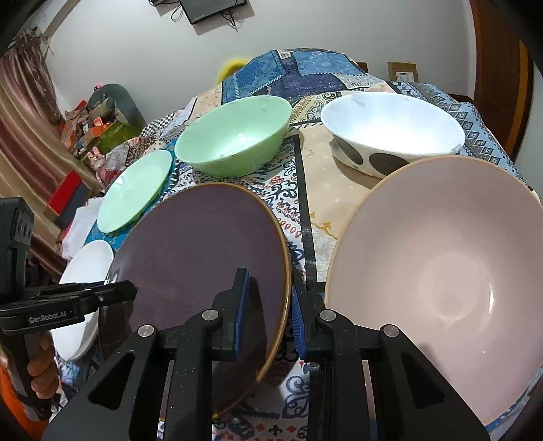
Which would the camera see as farther away: point x=205, y=85 or point x=222, y=388?
Point x=205, y=85.
I need to know which of point x=342, y=144 and point x=437, y=265 is farther from the camera.
Point x=342, y=144.
Seen from the camera, which is farther off, point x=328, y=90 or point x=389, y=281?
Point x=328, y=90.
distance from camera to point x=398, y=309? No need to be exact.
10 cm.
Distance from point x=328, y=90 to point x=389, y=281? No need to be exact.
44 cm.
I want to know how far point x=205, y=85 is from point x=342, y=144. No need to be exact.
159 cm.
